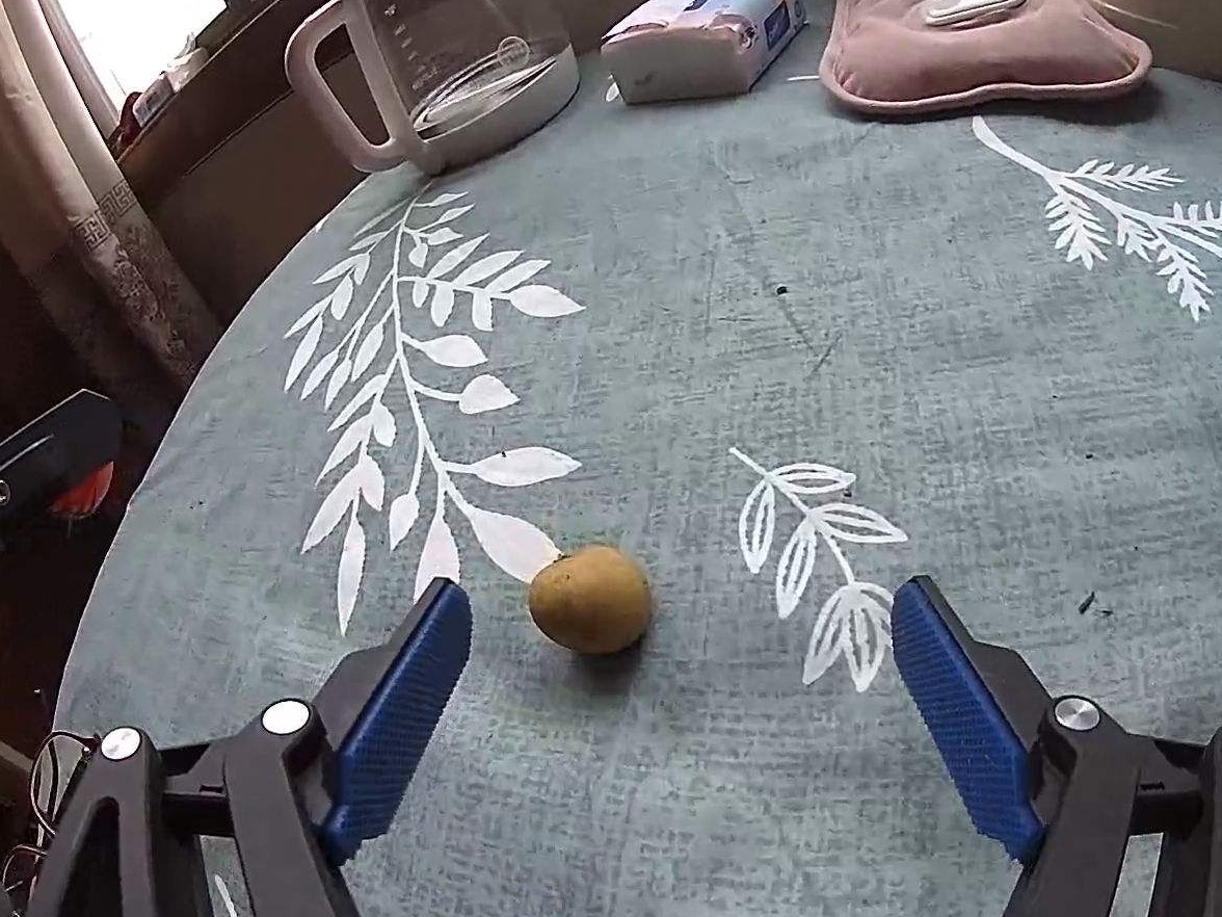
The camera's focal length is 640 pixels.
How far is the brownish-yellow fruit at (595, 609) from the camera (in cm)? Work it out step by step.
Physical span ≈ 2.5 cm
Opposite edges: (568, 555), (616, 651)
Apparent span = √((616 − 568)² + (651 − 555)²) = 107 px
Distance from the camera = focal length × physical span / apparent span = 640 × 2.5 / 107 = 15.0 cm
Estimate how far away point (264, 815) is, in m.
0.050
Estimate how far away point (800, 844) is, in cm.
10.7
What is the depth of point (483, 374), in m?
0.240
